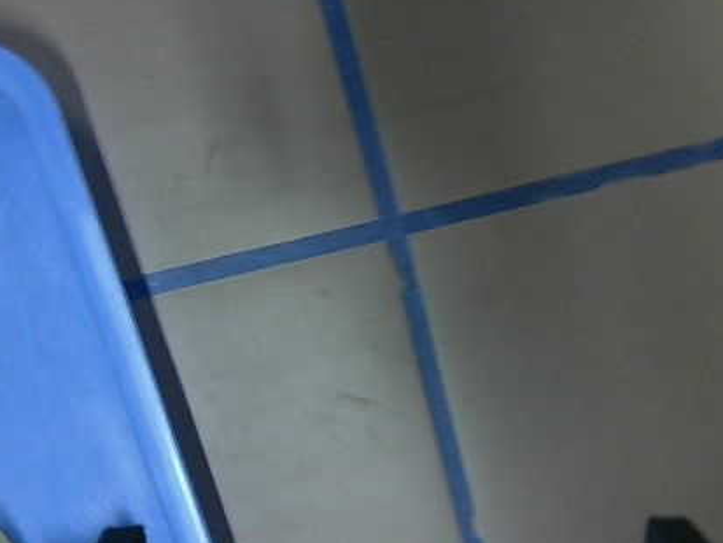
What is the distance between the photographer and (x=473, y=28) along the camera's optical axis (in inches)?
13.41

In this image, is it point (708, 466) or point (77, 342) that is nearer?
point (77, 342)

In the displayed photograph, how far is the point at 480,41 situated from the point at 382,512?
219 millimetres

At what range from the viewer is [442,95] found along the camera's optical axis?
1.134ft

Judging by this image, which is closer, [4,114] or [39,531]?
[4,114]

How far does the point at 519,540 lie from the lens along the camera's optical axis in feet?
1.309

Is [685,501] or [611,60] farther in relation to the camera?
[685,501]

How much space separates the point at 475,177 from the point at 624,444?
148 mm

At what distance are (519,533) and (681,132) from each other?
7.92 inches

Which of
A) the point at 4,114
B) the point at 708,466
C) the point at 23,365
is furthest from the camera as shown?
the point at 708,466

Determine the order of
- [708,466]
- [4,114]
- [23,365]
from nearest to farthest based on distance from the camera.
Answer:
[4,114]
[23,365]
[708,466]

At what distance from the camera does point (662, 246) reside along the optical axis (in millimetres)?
372

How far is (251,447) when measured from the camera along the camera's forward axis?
0.373 m

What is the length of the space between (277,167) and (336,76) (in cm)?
4.6

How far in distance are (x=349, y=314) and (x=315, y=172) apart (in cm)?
6.5

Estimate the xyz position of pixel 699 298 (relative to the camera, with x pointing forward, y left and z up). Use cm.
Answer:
(37.9, -15.4, -1.2)

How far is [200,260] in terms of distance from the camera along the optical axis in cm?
35.0

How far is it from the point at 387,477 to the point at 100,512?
132mm

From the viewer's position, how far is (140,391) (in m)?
0.342

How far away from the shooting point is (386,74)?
34.1cm

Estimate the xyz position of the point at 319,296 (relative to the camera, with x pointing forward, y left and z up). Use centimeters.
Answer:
(36.1, 1.9, -1.1)

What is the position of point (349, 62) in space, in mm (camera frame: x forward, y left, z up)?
(338, 5, 88)

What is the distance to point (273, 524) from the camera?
38.3 centimetres
